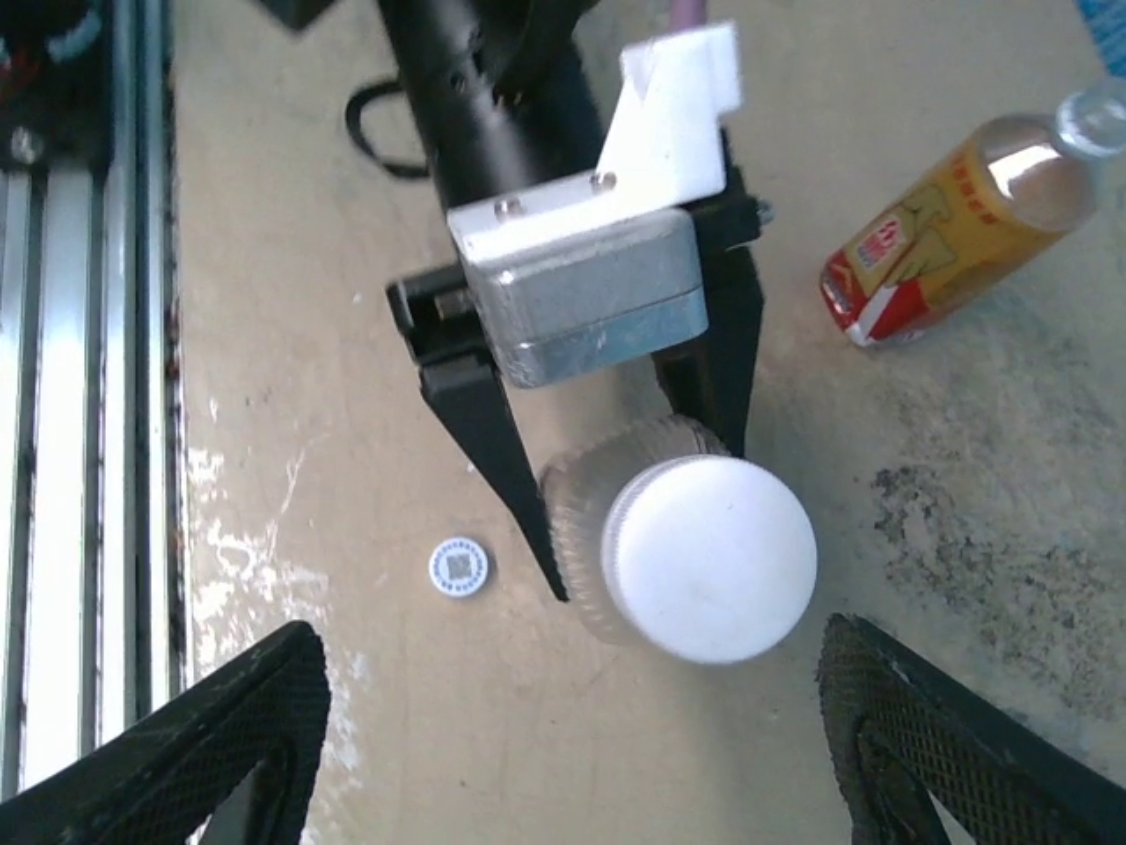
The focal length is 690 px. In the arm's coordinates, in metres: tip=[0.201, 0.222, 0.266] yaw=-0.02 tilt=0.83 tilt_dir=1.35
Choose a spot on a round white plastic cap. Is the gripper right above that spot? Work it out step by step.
Round white plastic cap: at (460, 562)
Going straight down, the gripper lands at: (463, 650)
Gap right in the image ≈ -0.005 m
Gap up in the image ≈ 0.042 m
Image right, in the arm's axes = (cos(yaw), sin(yaw)) = (cos(-0.02), sin(-0.02)) = (1.000, -0.020)
Image up, in the arm's axes = (-sin(yaw), cos(yaw)) = (0.020, 1.000)
Move = gap right · image right + gap up · image up = -0.005 · (1.000, -0.020) + 0.042 · (0.020, 1.000) = (-0.004, 0.042) m
Goal = tip + move = (0.201, 0.222) + (-0.004, 0.042) = (0.197, 0.264) m
Distance to move = √((-0.004)² + 0.042²) = 0.042 m
Lined up (within 0.02 m)? 0.042 ≥ 0.02, so no
